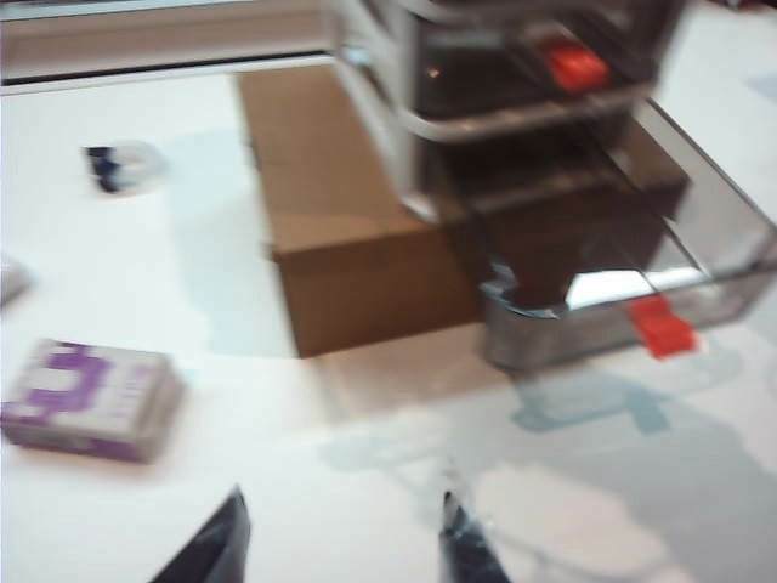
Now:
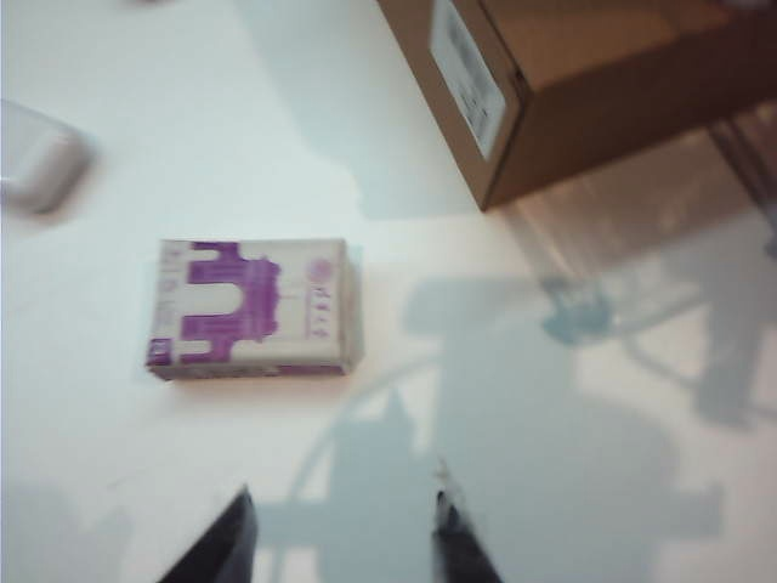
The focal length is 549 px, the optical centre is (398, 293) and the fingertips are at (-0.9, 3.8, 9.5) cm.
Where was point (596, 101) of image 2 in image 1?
[347, 275]
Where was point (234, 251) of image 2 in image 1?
[83, 350]
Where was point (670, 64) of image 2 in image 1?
[394, 257]
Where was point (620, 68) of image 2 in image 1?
[349, 251]
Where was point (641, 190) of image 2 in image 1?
[421, 360]
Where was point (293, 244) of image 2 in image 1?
[128, 352]
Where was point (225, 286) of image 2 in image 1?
[69, 372]
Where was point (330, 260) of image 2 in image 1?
[148, 365]
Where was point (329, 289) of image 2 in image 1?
[138, 385]
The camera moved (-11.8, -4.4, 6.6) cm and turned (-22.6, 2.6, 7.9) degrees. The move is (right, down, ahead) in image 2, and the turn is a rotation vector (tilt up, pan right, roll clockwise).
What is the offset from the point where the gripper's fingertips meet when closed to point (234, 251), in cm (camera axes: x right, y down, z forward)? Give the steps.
Match in image 1: (83, 350)
Lens distortion: small
Corrected for the turn = (83, 350) rotated by (22.6, -2.6, -7.9) degrees = (37, 176)
Disparity in x = 37 - 234 = -197 px
Pixels from centre = 37 - 398 = -361 px
Depth = (focal length * move right - pixels from centre * move ahead) / disparity = (549 * (-11.8) - (-361) * 6.6) / (-197) = (-6478.2 - (-2382.6)) / (-197) = -4095.6 / (-197) = 20.8 cm
Right of the camera = (x - centre x) * depth / focal length = (234 - 398) * 20.8 / 549 = -6.2 cm
Down from the camera = (y - centre y) * depth / focal length = (251 - 293) * 20.8 / 549 = -1.6 cm
Offset = (right, down, depth) - fingertips = (-6.2, -1.6, 20.8) - (-0.9, 3.8, 9.5) = (-5.3, -5.4, 11.3) cm
Between the fingers? no
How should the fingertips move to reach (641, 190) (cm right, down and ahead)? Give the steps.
Match in image 1: (421, 360)
Lens distortion: small
Corrected for the turn = (421, 360) rotated by (22.6, -2.6, -7.9) degrees = (390, 138)
Disparity in x = 390 - 641 = -251 px
Pixels from centre = 390 - 398 = -8 px
Depth = (focal length * move right - pixels from centre * move ahead) / disparity = (549 * (-11.8) - (-8) * 6.6) / (-251) = (-6478.2 - (-52.8)) / (-251) = -6425.4 / (-251) = 25.6 cm
Right of the camera = (x - centre x) * depth / focal length = (641 - 398) * 25.6 / 549 = 11.3 cm
Down from the camera = (y - centre y) * depth / focal length = (190 - 293) * 25.6 / 549 = -4.8 cm
Offset = (right, down, depth) - fingertips = (11.3, -4.8, 25.6) - (-0.9, 3.8, 9.5) = (12.2, -8.6, 16.1) cm
Between the fingers? no
